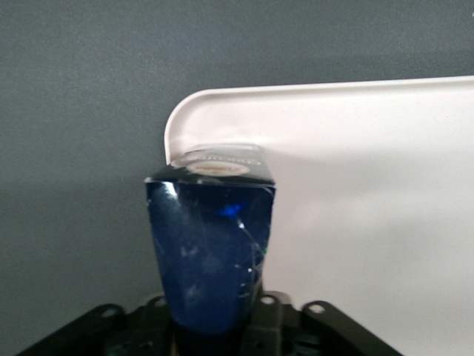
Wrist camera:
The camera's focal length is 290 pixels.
(1) What's the spacing between the jaw tips and the cookie box @ (211, 245)?
Solution: approximately 87 mm
